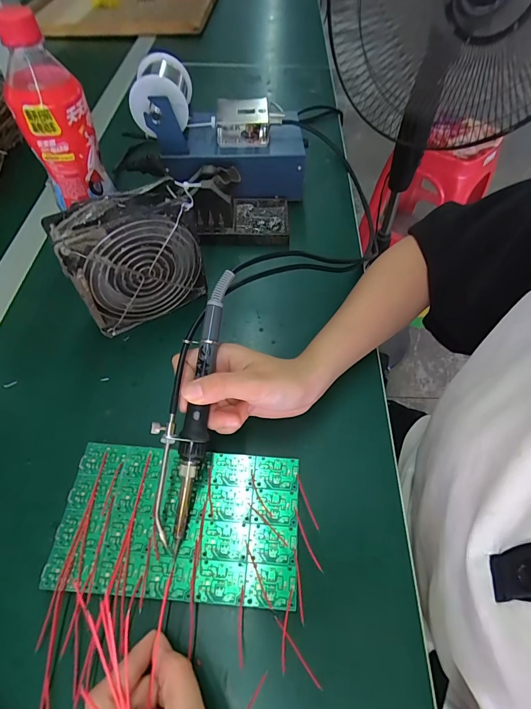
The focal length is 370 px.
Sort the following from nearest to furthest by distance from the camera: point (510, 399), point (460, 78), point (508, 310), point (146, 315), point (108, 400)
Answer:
point (510, 399) < point (508, 310) < point (108, 400) < point (146, 315) < point (460, 78)

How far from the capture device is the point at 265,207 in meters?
0.497

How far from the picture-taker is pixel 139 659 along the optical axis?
8.45 inches

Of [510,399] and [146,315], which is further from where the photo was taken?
[146,315]

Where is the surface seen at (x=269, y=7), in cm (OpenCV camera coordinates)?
(1.9, -150.9, 160.8)

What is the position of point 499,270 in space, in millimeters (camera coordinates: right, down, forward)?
(173, -62, 274)

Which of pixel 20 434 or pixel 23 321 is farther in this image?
pixel 23 321

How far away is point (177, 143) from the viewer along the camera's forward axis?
0.440 metres

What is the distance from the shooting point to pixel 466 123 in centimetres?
60.1

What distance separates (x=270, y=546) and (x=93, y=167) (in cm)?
38.7

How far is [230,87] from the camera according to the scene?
81.8 cm

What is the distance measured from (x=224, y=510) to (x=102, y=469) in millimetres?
104

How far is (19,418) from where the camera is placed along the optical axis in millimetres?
332

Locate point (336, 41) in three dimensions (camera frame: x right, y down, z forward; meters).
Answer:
(0.114, -0.500, 0.590)

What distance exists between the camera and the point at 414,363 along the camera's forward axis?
126.5cm

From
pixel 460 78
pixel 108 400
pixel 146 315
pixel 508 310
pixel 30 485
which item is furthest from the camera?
pixel 460 78

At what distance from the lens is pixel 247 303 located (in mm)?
396

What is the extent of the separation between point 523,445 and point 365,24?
629mm

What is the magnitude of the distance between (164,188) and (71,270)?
0.111 meters

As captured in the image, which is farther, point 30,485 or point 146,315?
point 146,315

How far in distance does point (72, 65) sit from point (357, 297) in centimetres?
110.5

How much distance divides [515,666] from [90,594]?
0.809 ft

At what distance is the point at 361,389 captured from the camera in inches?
13.46
